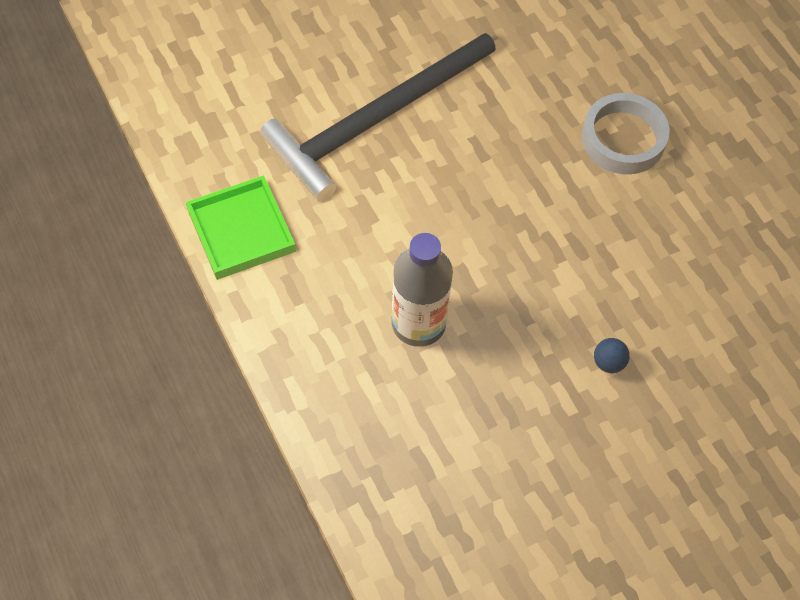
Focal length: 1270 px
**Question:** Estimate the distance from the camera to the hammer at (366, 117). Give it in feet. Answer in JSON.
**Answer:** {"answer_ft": 4.7}

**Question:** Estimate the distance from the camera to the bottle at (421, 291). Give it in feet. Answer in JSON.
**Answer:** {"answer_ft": 4.1}

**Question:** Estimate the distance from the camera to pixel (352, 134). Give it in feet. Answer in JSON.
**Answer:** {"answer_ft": 4.7}

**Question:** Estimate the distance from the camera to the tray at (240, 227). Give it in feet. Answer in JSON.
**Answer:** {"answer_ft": 4.6}

